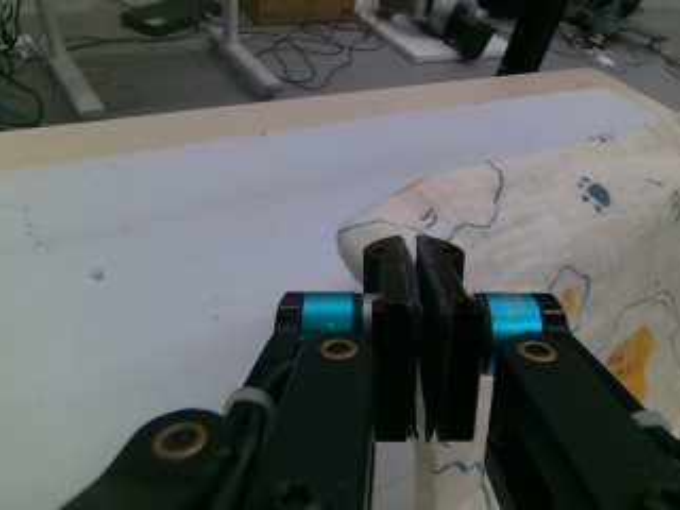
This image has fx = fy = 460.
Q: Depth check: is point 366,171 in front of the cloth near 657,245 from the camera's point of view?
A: no
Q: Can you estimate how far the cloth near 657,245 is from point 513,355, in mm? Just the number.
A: 169
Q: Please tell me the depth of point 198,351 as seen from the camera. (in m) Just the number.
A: 0.195
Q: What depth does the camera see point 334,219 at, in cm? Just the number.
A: 26.5
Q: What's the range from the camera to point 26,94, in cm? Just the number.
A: 146.8
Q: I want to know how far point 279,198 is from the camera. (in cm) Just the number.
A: 27.1
